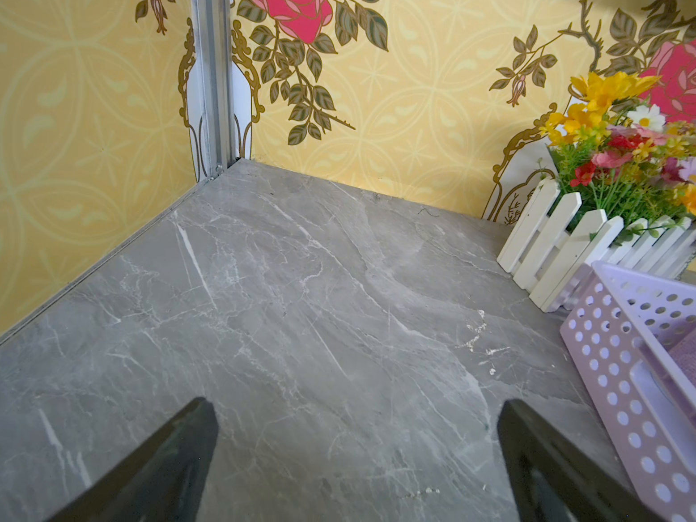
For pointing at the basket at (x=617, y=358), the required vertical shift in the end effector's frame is down.
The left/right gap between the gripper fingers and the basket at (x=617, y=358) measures 0.21 metres right.
